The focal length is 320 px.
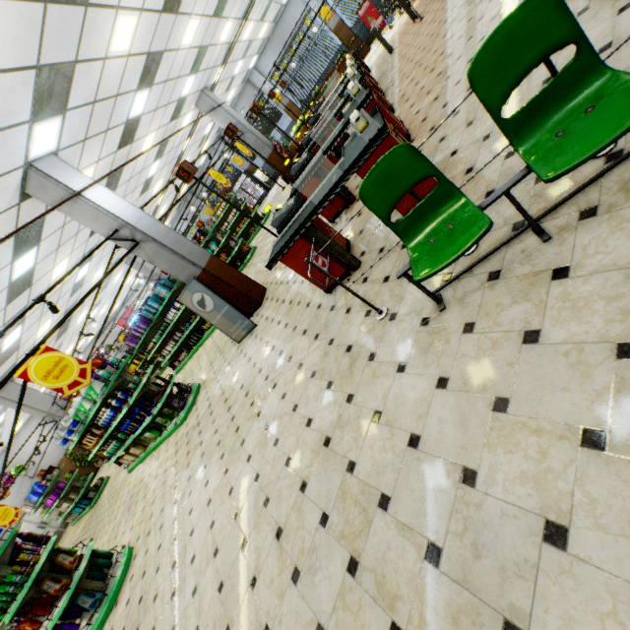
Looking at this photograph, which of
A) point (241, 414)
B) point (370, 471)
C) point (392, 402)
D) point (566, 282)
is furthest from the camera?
point (241, 414)

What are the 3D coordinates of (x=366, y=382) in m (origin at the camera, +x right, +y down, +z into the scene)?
(0.47, 0.62, 2.88)

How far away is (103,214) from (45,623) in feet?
23.5

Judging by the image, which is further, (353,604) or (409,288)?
(409,288)

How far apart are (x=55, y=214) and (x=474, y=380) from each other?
381 inches

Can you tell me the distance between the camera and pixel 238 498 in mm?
3688

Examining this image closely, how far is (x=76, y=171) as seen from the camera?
6.29m

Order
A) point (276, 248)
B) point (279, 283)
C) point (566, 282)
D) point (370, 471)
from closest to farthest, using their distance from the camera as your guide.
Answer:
point (566, 282), point (370, 471), point (276, 248), point (279, 283)

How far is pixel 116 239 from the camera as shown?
6324mm

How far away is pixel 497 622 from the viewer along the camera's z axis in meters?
1.34

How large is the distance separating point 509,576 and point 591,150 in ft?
6.69

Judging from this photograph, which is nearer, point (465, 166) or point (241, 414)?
point (465, 166)

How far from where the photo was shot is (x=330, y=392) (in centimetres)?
328

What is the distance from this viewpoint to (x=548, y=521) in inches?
54.1

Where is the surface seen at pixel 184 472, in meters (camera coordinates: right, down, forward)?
(-2.42, 2.91, 5.84)

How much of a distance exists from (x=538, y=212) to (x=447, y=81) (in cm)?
430

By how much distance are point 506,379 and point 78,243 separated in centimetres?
1230

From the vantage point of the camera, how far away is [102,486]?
13516 millimetres

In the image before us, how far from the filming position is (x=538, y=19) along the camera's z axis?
1.61m

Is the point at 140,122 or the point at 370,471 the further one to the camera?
the point at 140,122

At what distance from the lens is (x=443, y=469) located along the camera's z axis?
6.16ft

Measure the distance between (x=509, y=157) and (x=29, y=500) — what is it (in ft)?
66.8

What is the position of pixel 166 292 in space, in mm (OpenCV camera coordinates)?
(-4887, -731, 10391)
